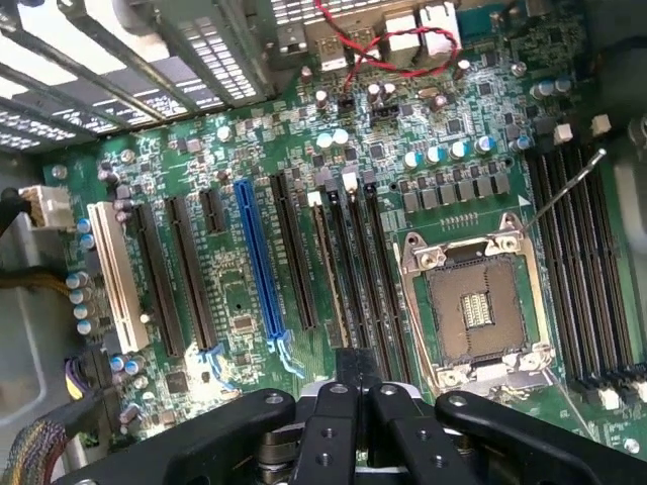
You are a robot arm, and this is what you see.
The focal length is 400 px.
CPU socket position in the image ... x=474, y=304
